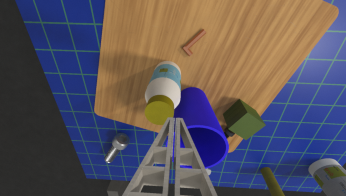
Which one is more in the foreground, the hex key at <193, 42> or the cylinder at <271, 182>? The hex key is in front.
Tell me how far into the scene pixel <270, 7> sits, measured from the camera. It's 0.207 meters away.
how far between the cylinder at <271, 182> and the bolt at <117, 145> Best guess: 0.318 meters.
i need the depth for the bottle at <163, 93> Close to 0.173 meters.
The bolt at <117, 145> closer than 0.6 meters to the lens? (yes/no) Yes.
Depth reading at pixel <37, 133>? That's 1.275 meters.
